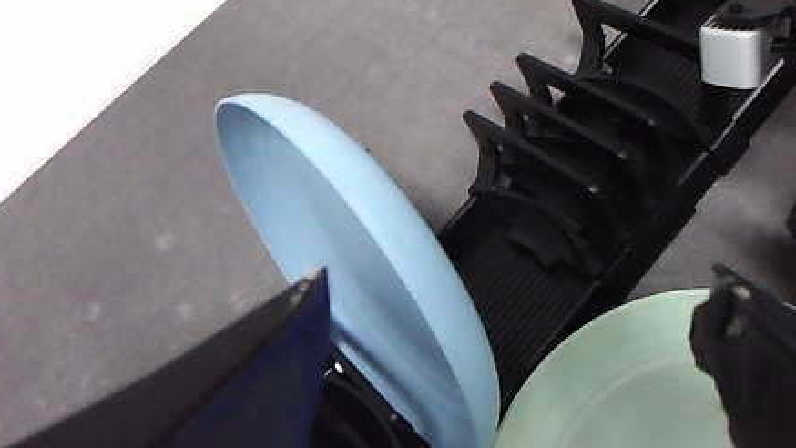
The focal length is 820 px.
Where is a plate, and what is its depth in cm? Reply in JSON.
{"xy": [401, 356], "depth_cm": 44.4}
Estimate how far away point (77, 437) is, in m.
0.081
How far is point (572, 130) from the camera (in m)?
0.431
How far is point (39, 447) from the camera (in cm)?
8.0
